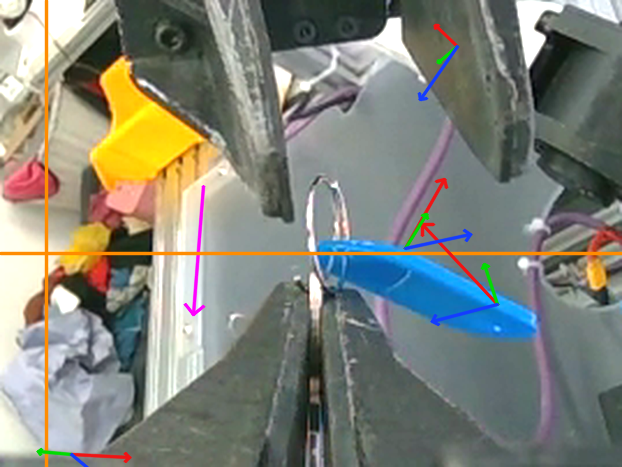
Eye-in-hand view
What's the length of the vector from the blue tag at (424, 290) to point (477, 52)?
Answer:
4.1 cm
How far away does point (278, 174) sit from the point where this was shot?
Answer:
14.1 cm
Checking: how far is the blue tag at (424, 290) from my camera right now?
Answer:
15.6 cm
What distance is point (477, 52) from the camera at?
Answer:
15.1 cm
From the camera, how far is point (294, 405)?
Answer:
10.4 cm
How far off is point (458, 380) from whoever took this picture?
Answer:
60.8 cm
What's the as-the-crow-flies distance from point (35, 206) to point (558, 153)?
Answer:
251.8 cm
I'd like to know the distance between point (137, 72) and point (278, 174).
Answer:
6.7 cm
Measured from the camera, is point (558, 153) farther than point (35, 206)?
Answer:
no
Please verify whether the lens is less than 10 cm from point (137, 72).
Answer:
no
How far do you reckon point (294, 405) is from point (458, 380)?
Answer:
52.0 cm
